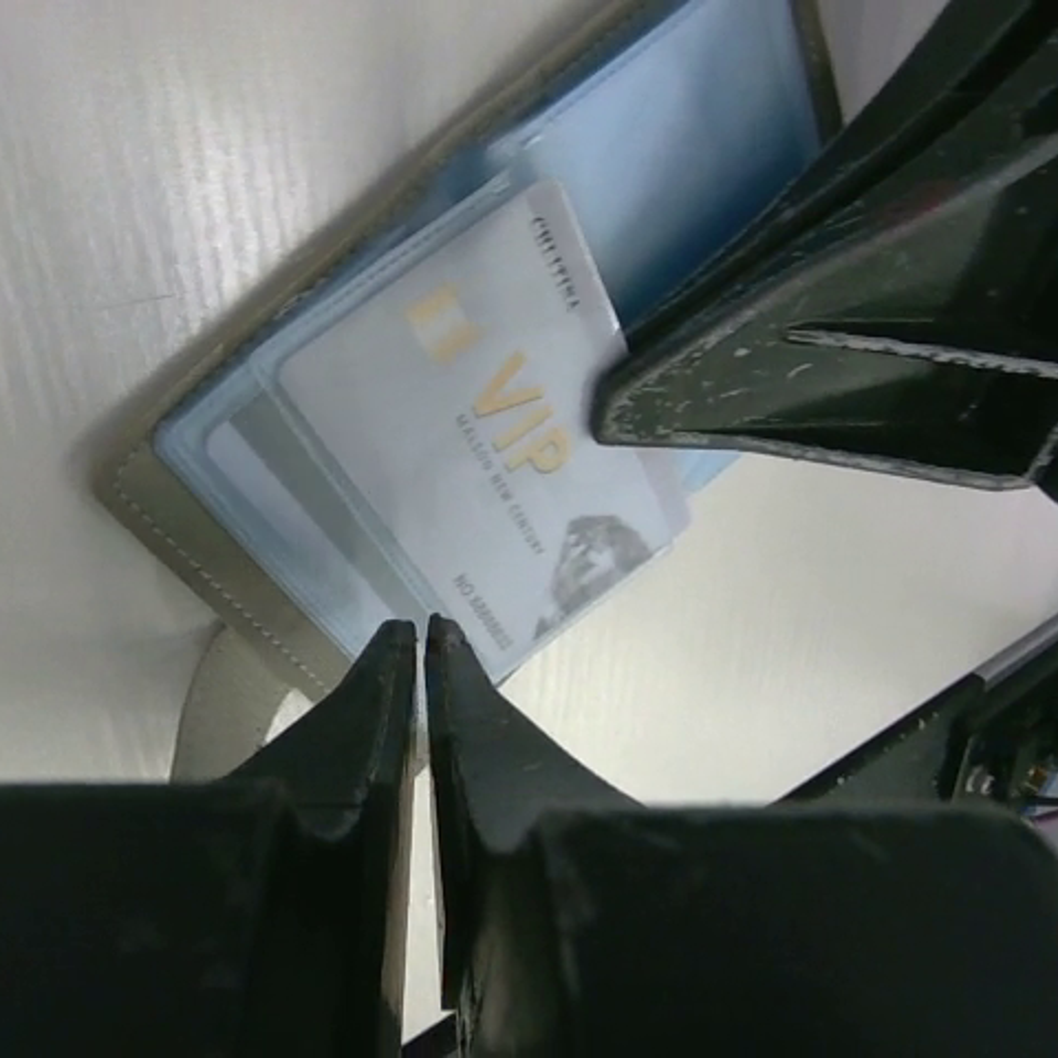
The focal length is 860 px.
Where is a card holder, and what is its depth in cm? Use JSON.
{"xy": [675, 126], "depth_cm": 15.3}
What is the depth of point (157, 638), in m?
0.149
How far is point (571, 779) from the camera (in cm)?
8.0
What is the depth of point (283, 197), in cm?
13.3
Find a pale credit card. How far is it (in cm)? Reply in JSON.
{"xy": [444, 395], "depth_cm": 15.0}
